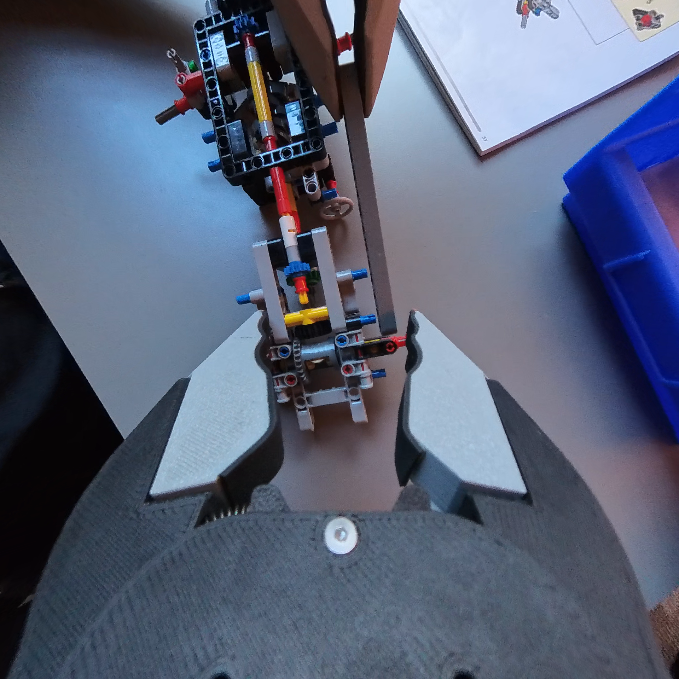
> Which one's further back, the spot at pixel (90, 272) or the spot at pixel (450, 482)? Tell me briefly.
The spot at pixel (90, 272), it's more distant.
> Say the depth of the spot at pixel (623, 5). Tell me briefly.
Around 8.3 in.
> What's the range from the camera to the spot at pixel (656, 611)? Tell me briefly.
7.3 in.
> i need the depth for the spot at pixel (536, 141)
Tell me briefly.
Its depth is about 8.1 in.
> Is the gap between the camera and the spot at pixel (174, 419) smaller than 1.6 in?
No
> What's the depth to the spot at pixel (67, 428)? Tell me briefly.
Depth: 7.6 in.
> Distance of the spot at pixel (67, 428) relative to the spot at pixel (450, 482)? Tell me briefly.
Around 9.8 in.
